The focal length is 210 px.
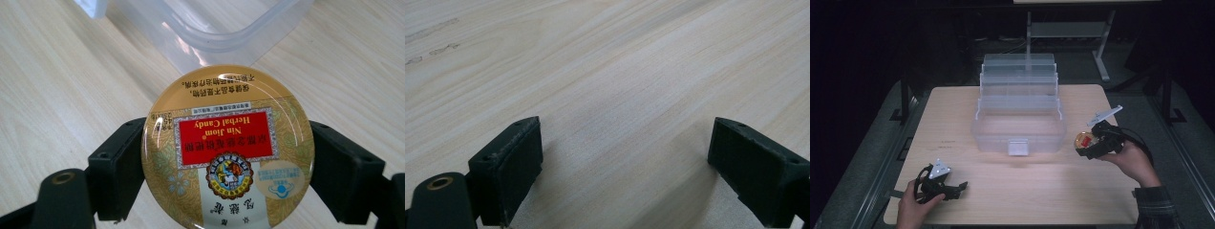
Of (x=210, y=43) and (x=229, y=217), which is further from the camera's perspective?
(x=210, y=43)

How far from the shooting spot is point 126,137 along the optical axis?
0.077 meters

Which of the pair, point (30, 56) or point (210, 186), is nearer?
point (210, 186)

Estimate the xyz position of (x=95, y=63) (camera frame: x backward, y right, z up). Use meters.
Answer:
(-0.241, -0.124, 0.059)

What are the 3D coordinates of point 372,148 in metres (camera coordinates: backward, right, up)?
(-0.228, 0.188, -0.038)

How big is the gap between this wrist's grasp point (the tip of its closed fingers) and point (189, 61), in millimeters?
153

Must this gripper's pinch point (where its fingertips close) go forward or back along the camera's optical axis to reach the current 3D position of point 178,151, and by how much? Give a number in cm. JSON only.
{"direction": "back", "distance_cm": 3.5}

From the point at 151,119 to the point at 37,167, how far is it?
0.201m

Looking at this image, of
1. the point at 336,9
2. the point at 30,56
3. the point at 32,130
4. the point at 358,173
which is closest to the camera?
the point at 358,173

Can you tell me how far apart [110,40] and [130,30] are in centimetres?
2.7

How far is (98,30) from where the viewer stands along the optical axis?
0.831ft

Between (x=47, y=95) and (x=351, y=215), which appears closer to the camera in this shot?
(x=351, y=215)

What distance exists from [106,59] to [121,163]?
212mm

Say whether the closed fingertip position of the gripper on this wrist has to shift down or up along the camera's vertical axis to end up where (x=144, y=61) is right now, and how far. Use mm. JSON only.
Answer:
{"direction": "up", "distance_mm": 69}

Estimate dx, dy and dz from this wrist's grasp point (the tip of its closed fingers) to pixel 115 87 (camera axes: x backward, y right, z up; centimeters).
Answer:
(-12.2, -10.7, 3.7)

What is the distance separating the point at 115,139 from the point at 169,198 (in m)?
0.029

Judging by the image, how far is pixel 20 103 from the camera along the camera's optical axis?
0.736 feet

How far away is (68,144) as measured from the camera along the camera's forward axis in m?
0.215

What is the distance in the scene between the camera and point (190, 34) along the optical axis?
258 mm

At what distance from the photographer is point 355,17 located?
0.274 metres

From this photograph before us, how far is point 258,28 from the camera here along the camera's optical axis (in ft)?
0.865

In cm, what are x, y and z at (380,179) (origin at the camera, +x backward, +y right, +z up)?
(-6.2, 5.4, -2.0)

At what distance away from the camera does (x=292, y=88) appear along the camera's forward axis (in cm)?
24.3

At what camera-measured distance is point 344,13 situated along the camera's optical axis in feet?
0.905

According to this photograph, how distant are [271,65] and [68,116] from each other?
0.777 ft

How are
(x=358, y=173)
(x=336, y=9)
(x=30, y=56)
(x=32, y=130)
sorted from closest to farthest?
(x=358, y=173) < (x=32, y=130) < (x=30, y=56) < (x=336, y=9)

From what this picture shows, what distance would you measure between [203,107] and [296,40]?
0.235m
